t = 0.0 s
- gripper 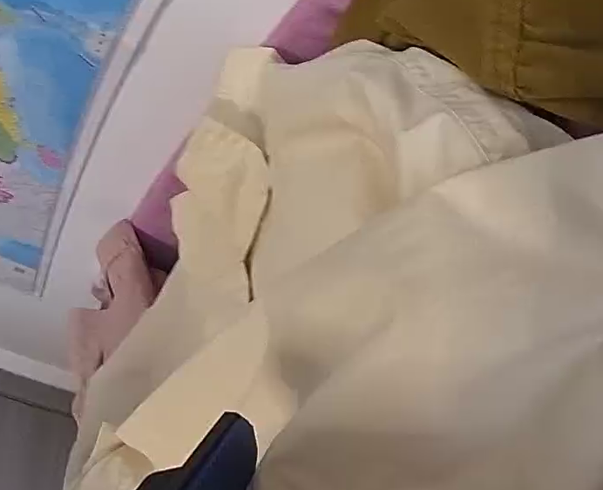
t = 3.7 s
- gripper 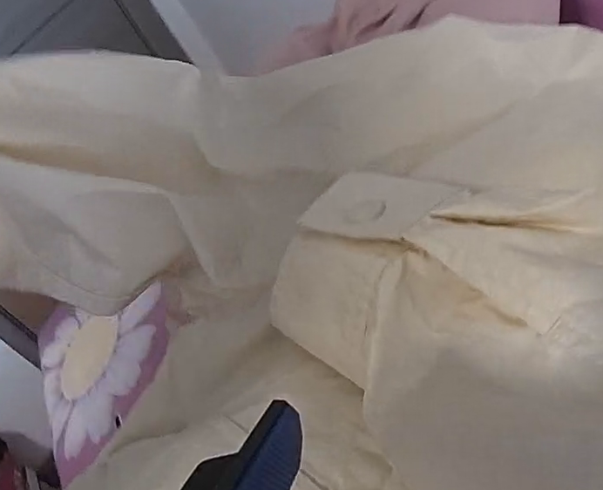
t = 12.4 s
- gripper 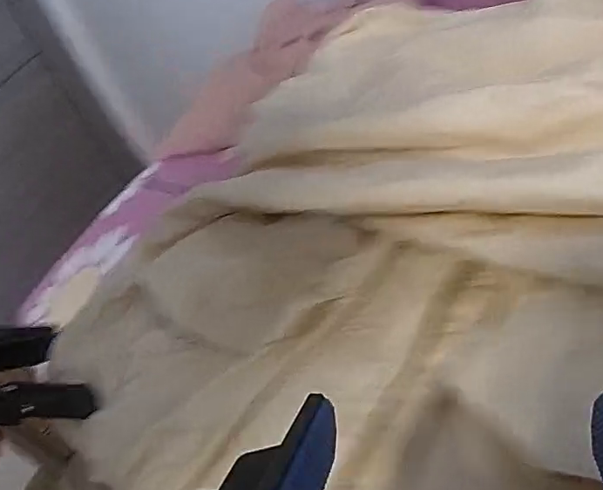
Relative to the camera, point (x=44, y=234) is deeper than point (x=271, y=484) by 1.375 m.
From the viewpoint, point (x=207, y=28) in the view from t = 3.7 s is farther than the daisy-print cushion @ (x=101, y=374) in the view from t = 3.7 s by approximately 0.873 m.
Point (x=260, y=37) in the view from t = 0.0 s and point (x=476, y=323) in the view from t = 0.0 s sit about 0.290 m from each other.
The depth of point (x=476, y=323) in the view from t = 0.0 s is 0.106 m.
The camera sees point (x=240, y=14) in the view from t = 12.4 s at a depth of 0.861 m.
